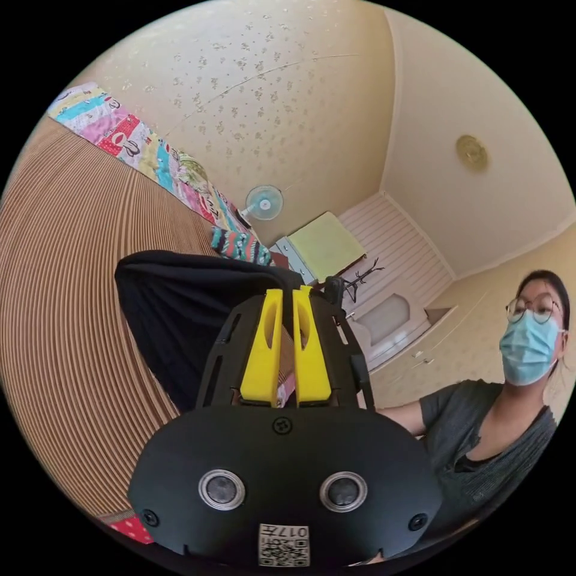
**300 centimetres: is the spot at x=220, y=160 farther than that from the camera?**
No.

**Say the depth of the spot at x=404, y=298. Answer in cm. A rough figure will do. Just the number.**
248

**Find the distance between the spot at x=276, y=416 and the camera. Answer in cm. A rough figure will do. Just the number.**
5

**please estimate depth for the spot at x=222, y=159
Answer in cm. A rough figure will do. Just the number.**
111

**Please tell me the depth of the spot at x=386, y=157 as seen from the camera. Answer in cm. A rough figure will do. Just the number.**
194

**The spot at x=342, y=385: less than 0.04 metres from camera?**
No.

